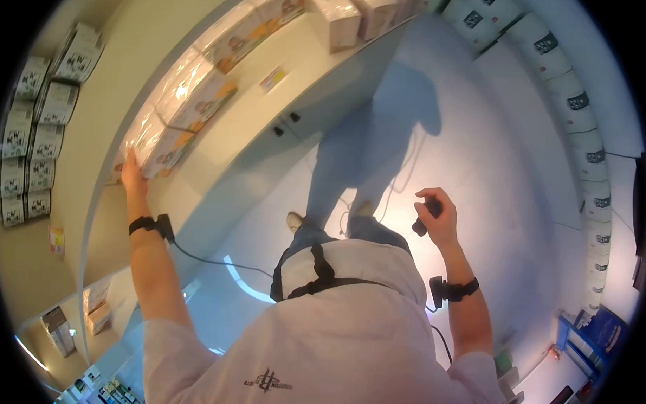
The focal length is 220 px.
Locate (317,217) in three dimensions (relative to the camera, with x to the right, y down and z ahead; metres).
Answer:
(-0.039, 0.101, 1.399)

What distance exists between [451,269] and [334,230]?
1.05 meters

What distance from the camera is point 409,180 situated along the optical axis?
133.9 cm

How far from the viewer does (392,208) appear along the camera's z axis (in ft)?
4.47

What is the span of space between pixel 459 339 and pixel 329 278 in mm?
309

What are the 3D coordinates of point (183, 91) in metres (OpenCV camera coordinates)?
(-0.298, -0.242, 0.351)

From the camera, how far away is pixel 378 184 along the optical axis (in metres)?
1.35

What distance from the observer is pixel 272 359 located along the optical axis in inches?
8.88

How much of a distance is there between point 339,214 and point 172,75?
46.89 inches

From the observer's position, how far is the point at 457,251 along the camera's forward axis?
1.198 ft

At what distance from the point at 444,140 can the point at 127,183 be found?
5.384 feet

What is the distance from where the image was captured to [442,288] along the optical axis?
39.2cm

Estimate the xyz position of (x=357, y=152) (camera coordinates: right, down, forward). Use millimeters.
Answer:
(213, -305, 1295)

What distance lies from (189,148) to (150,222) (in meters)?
0.25

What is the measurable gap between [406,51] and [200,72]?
1296mm

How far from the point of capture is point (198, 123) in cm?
47.6

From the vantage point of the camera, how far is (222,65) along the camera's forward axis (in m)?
0.44

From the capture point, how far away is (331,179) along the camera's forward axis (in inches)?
52.27
